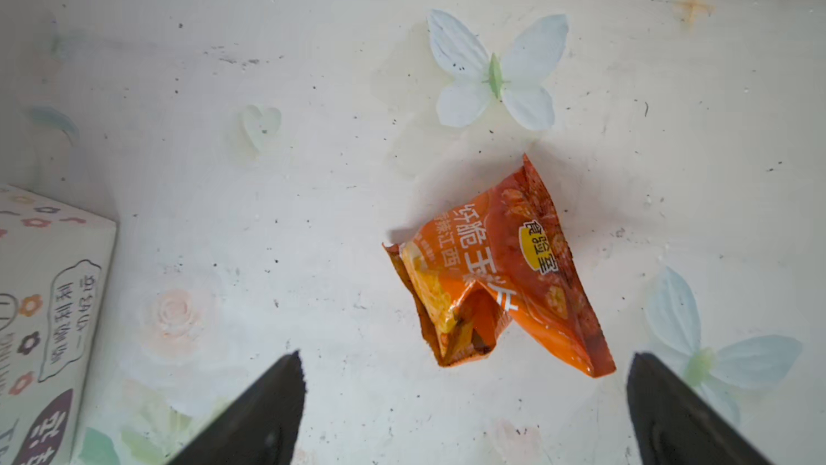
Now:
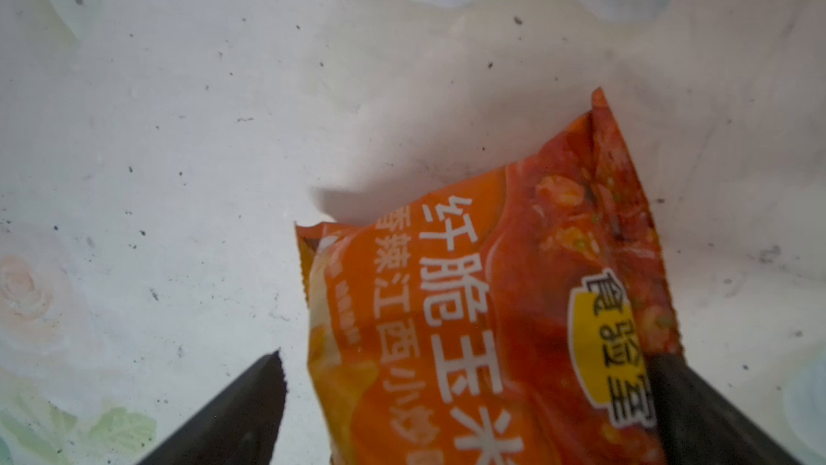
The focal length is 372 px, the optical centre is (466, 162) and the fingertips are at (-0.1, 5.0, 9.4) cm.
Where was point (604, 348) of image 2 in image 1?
[534, 246]
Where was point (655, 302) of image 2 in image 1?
[556, 234]
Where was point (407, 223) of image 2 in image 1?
[447, 216]
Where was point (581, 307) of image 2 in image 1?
[524, 233]
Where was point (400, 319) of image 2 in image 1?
[450, 247]
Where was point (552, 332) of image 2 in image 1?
[513, 244]
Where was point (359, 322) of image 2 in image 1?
[434, 251]
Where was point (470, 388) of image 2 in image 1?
[483, 272]
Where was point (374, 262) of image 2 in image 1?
[436, 230]
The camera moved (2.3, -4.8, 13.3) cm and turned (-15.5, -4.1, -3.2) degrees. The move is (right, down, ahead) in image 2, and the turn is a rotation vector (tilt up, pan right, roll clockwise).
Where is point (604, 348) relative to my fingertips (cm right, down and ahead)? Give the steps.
In image 1: (534, 246)
Lens distortion: small
Corrected for the turn = (534, 246) rotated by (15.5, 4.1, 3.2) degrees = (558, 149)
Shift in y = 149 - 348 = -199 px
Pixels from centre = 149 - 162 = -13 px
Depth = (focal length * move down - pixels from centre * move ahead) / shift = (372 * (-4.8) - (-13) * 13.3) / (-199) = (-1785.6 - (-172.9)) / (-199) = -1612.7 / (-199) = 8.1 cm
Right of the camera ~ 3.0 cm
Down from the camera ~ 3.8 cm
Offset = (right, down, depth) - fingertips = (3.0, 3.8, 8.1) - (-0.1, 5.0, 9.4) = (3.1, -1.2, -1.3) cm
If I closed now, would that point be between the fingertips? maybe
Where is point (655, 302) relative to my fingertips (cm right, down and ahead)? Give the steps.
In image 1: (556, 234)
Lens distortion: small
Corrected for the turn = (556, 234) rotated by (15.5, 4.1, 3.2) degrees = (582, 139)
Shift in y = 139 - 302 = -163 px
Pixels from centre = 139 - 162 = -23 px
Depth = (focal length * move down - pixels from centre * move ahead) / shift = (372 * (-4.8) - (-23) * 13.3) / (-163) = (-1785.6 - (-305.9)) / (-163) = -1479.7 / (-163) = 9.1 cm
Right of the camera ~ 4.6 cm
Down from the camera ~ 3.2 cm
Offset = (right, down, depth) - fingertips = (4.6, 3.2, 9.1) - (-0.1, 5.0, 9.4) = (4.7, -1.8, -0.3) cm
If I closed now, would that point be between the fingertips? no
